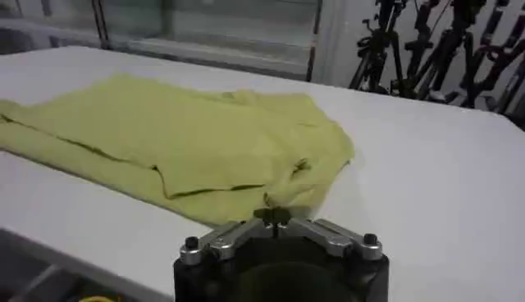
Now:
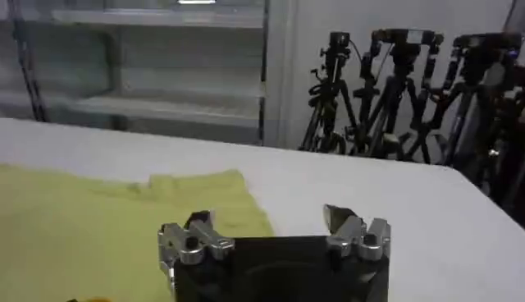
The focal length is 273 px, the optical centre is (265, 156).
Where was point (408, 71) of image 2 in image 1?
[468, 24]
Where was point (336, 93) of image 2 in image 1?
[387, 45]
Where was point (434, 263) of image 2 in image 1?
[467, 172]
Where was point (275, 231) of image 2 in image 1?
[332, 140]
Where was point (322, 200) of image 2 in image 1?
[372, 125]
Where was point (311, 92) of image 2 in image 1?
[360, 44]
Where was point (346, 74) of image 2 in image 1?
[399, 25]
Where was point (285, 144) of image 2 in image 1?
hidden
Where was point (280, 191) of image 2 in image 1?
[334, 116]
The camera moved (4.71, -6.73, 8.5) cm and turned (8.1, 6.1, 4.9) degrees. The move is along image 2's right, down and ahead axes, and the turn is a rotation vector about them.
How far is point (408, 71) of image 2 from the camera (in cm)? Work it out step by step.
Same point in image 1: (468, 24)
Lens distortion: small
With the camera's turn undone = (468, 24) rotated by (-8.1, -6.1, -4.9) degrees = (408, 62)
Parallax in y = 62 - 71 = -9 px, too small to triangulate
Estimated depth ~ 106.0 cm
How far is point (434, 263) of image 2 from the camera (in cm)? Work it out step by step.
Same point in image 1: (467, 172)
Lens distortion: small
With the camera's turn undone = (467, 172) rotated by (-8.1, -6.1, -4.9) degrees = (430, 194)
Parallax in y = 194 - 263 = -69 px
Pixels from centre = 194 - 156 = 38 px
Depth = (focal length * move down - pixels from centre * move ahead) / parallax = (273 * (-6.73) - 38 * 8.5) / (-69) = (-1837.29 - 323) / (-69) = -2160.29 / (-69) = 31.3 cm
